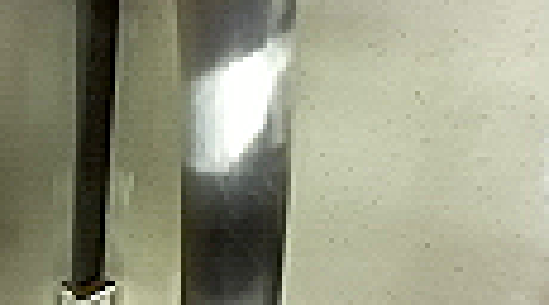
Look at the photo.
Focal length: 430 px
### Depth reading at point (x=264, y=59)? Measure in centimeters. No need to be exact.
21 cm

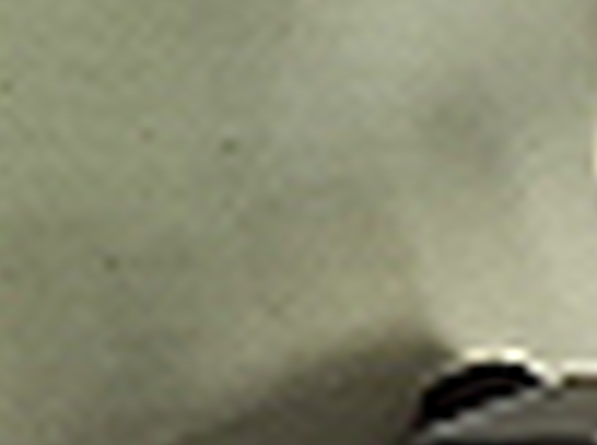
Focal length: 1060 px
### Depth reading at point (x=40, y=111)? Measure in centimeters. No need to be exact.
85 cm

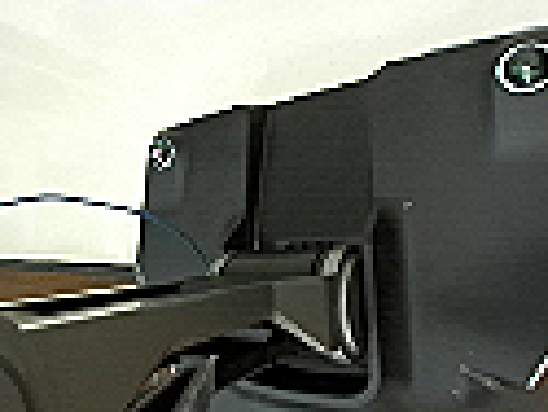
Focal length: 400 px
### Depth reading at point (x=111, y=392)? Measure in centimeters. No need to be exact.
20 cm

